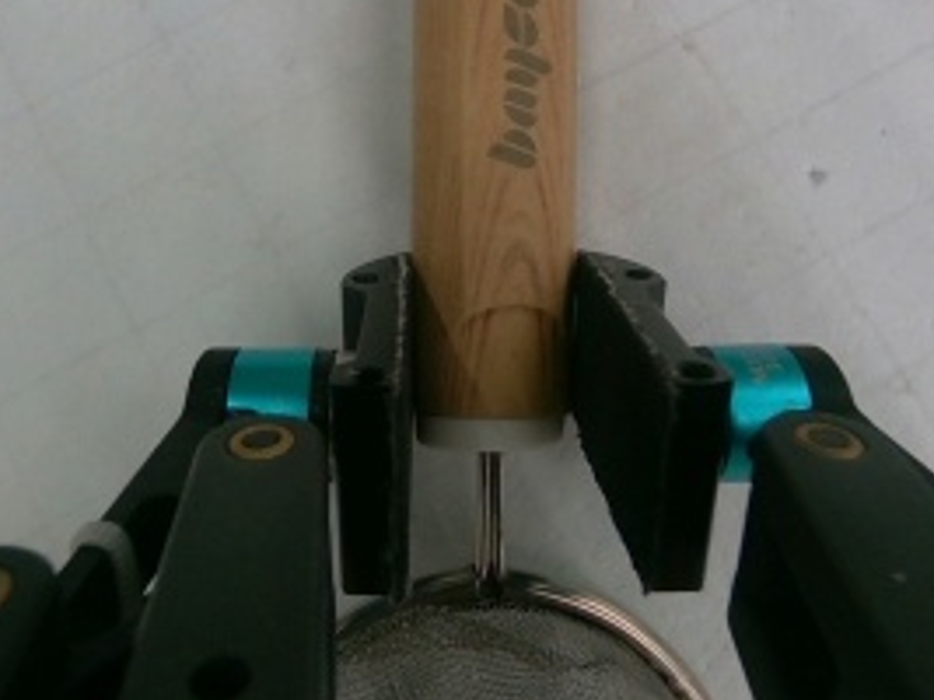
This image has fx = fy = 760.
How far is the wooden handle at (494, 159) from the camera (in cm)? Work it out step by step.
Physical span ≈ 1.9 cm
Opposite edges: (414, 159), (575, 159)
Span in pixels = 575 − 414 = 161 px
Distance from the camera = focal length × physical span ÷ span in pixels = 760 × 1.9 ÷ 161 = 9.0 cm
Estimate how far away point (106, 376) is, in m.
0.107
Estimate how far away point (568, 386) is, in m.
0.087
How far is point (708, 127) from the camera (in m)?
0.110
